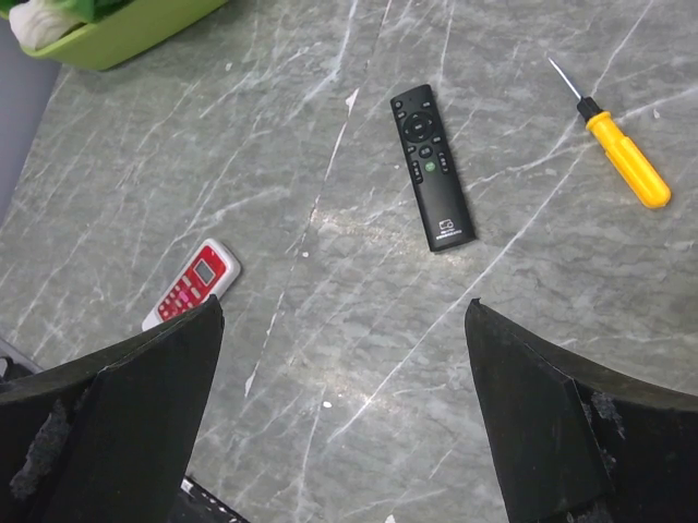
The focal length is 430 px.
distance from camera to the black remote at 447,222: 35.8 centimetres
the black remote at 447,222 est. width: 3.7 centimetres
